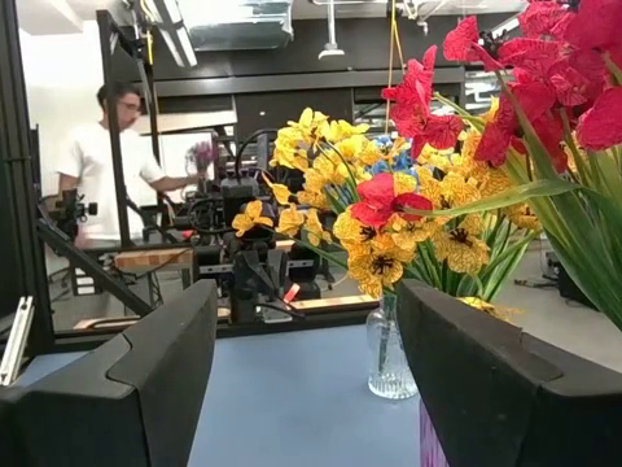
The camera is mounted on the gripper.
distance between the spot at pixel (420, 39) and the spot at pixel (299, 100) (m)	1.48
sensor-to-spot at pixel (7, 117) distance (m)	0.66
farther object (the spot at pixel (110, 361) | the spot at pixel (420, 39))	spot at pixel (420, 39)
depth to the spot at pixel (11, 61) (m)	0.65
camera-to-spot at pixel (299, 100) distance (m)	4.66
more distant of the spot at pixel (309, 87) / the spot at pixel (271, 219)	spot at pixel (309, 87)
